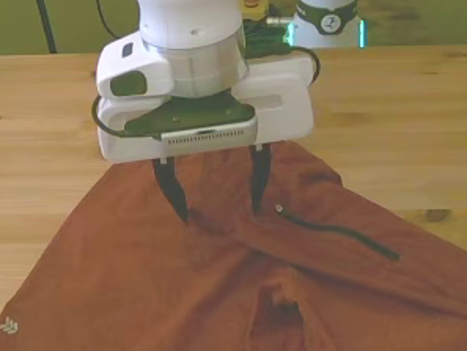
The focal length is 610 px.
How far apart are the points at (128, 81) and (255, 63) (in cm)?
11.5
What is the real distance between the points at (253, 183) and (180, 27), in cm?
20.4
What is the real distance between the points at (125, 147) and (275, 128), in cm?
14.2
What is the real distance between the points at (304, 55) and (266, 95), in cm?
4.9
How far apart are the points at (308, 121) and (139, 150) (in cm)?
16.1
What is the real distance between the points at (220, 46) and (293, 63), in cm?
8.4
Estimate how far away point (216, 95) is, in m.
0.533
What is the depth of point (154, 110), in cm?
55.3
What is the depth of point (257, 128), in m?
0.569
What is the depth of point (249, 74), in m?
0.540
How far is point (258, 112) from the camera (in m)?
0.560
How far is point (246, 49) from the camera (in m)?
0.539
